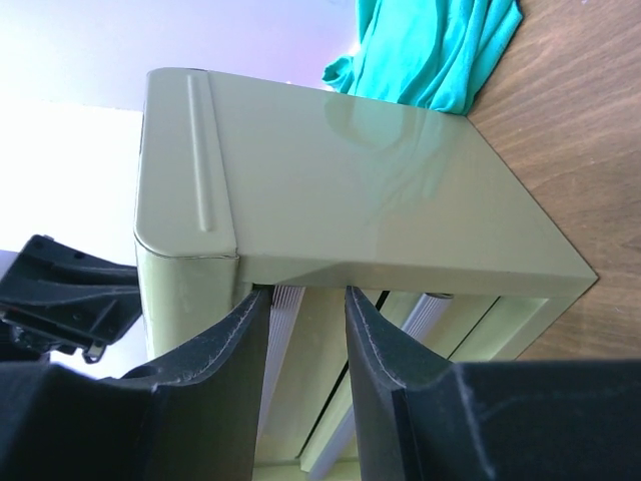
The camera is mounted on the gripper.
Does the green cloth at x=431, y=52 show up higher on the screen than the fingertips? Yes.
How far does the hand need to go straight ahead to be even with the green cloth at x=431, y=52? Around 189 millimetres to go.
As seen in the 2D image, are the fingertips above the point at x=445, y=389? Yes.
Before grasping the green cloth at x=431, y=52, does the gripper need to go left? no
